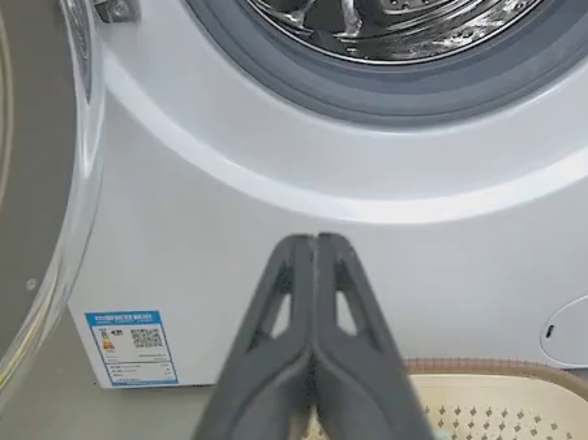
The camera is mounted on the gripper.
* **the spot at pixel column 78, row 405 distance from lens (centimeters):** 69
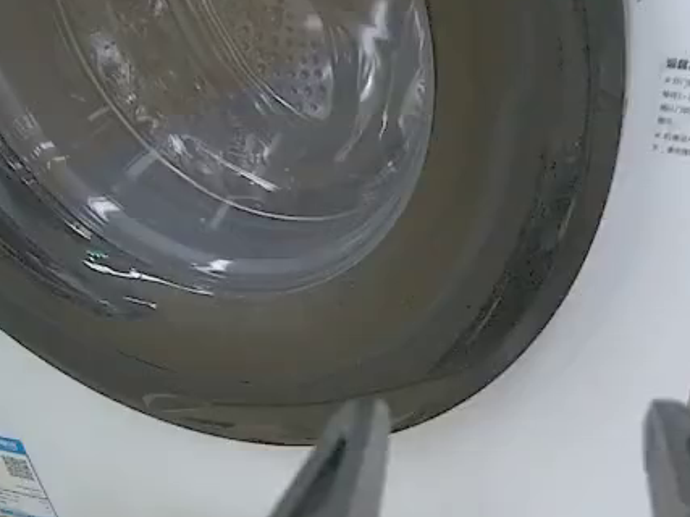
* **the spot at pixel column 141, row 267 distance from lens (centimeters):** 57
